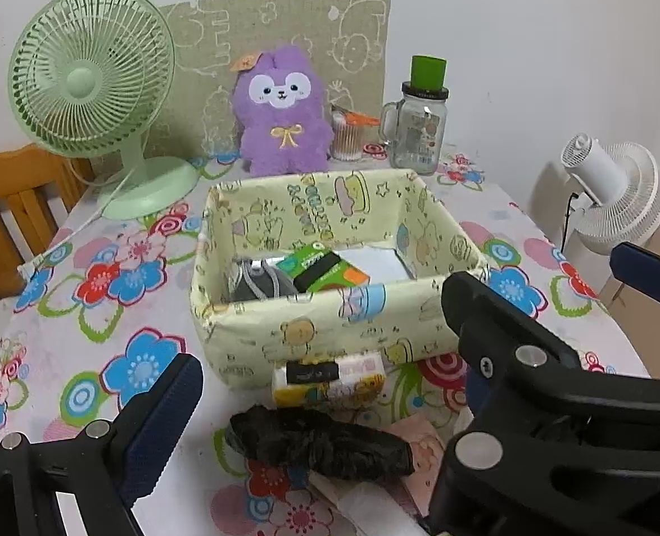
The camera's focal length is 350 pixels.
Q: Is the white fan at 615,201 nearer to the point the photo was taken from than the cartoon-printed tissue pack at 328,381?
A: No
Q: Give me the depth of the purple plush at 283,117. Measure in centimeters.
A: 45cm
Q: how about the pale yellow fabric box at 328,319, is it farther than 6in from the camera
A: Yes
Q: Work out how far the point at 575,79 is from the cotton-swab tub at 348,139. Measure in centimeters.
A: 60cm
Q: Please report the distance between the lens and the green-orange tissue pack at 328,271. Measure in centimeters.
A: 30cm
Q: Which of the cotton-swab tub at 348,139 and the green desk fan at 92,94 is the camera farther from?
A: The cotton-swab tub
